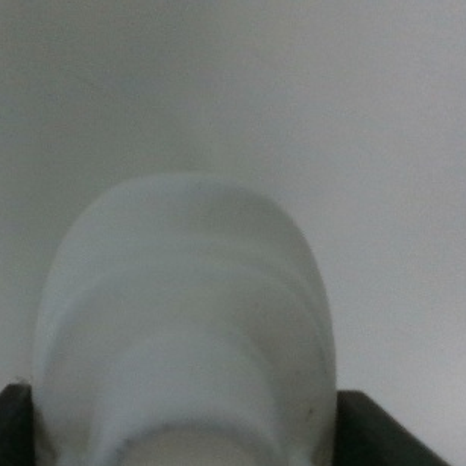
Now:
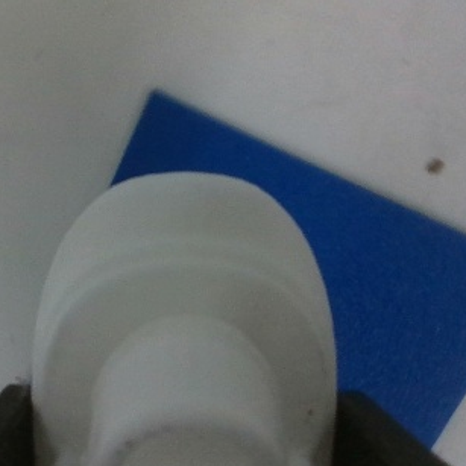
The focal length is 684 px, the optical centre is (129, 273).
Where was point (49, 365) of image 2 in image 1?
moved
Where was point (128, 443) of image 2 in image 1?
moved
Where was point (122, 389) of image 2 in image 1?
moved
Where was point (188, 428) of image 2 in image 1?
moved
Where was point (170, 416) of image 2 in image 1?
moved
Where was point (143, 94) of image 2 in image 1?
out of view
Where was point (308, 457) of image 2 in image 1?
moved
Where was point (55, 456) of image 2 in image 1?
moved
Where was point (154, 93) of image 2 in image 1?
out of view
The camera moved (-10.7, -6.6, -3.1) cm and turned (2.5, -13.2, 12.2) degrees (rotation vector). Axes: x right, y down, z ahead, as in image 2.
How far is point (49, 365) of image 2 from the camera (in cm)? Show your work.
Match in image 1: it moved, so can't triangulate
Depth by eye ≈ 11.5 cm
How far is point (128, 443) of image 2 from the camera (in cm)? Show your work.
Match in image 1: it moved, so can't triangulate
Depth by eye ≈ 9.1 cm
